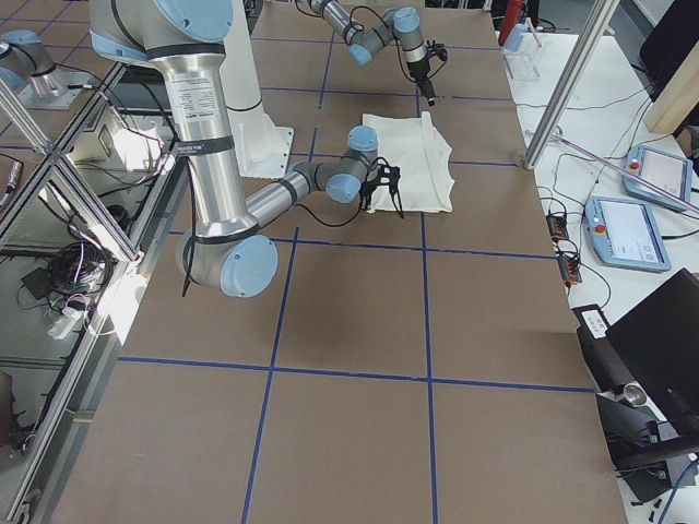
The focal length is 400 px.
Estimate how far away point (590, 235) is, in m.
1.38
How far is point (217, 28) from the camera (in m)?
0.58
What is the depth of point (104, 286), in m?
1.97
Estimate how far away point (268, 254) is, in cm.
73.5
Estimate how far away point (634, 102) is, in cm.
182.5
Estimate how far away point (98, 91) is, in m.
1.76
